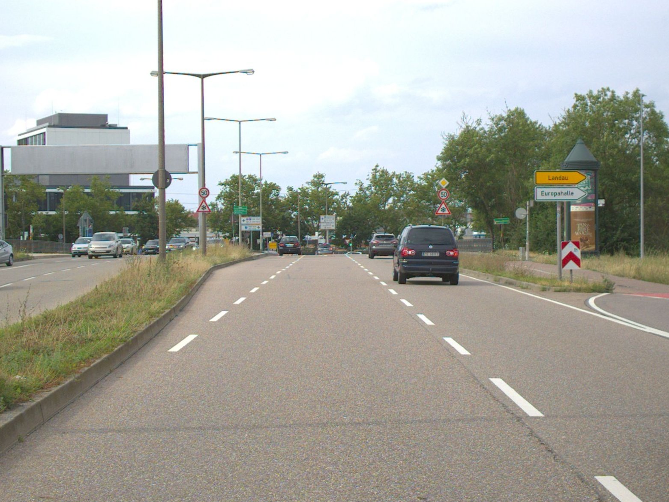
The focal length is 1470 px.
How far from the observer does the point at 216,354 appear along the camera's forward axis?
17.5 m

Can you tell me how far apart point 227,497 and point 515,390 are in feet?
19.7

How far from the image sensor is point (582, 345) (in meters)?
19.7

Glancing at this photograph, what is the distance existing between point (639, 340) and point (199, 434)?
1128 centimetres

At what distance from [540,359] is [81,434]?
7.94 metres

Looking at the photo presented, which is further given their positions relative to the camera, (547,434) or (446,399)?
(446,399)

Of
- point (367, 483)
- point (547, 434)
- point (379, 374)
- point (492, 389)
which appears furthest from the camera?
point (379, 374)

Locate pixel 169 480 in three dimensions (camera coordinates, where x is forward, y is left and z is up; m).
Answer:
(8.73, 0.98, -1.36)

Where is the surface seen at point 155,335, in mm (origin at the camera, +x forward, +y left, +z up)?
(18897, 2311, -1080)

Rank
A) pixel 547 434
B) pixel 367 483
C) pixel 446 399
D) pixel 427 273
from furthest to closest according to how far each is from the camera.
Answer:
pixel 427 273
pixel 446 399
pixel 547 434
pixel 367 483

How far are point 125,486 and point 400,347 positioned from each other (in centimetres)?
1052

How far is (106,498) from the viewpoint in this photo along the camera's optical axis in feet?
27.0

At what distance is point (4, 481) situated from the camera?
28.6 feet

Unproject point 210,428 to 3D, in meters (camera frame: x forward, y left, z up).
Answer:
(11.06, 0.93, -1.33)

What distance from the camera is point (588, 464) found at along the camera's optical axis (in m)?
9.51

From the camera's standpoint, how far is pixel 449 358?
1737 cm

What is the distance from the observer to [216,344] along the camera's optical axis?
62.5ft

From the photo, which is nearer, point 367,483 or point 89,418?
point 367,483

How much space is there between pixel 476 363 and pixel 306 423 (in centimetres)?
559

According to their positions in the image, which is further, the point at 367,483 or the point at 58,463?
the point at 58,463

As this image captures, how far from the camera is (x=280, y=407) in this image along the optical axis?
40.7 ft

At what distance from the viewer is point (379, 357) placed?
17.5 metres

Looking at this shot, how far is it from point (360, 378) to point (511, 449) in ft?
15.7
